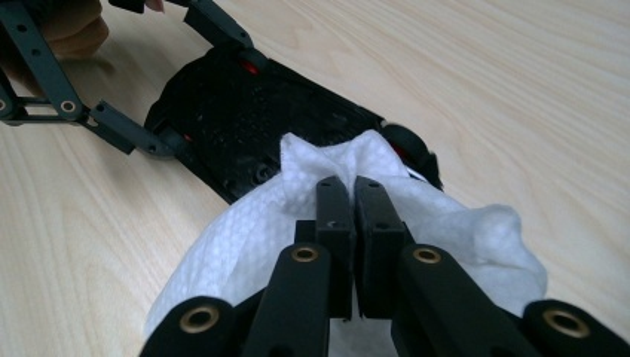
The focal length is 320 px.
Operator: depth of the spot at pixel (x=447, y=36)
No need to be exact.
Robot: ~9 inches
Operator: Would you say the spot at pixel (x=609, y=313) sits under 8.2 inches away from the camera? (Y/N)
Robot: Y
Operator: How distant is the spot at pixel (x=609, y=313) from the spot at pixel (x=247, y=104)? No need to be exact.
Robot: ~7 inches
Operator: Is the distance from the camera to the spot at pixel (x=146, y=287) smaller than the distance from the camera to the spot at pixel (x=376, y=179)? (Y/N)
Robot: N
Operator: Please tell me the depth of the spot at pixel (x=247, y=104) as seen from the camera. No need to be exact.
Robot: ~6 inches
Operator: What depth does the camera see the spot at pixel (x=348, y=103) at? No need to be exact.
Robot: ~6 inches
